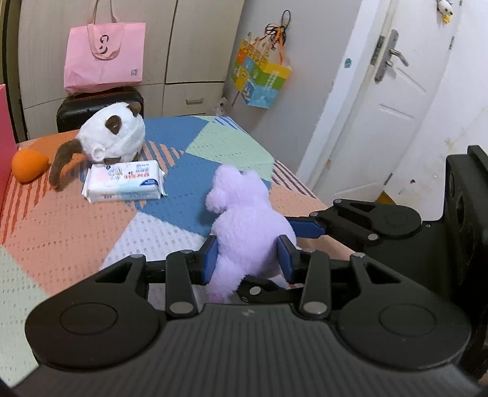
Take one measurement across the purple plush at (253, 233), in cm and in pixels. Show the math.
Real size: about 6.3 cm
Opposite edges: (210, 233), (294, 233)
Apparent size = 294 - 210 = 84 px
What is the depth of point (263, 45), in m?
0.76
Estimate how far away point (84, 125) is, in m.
0.20
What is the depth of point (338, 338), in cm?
4.5
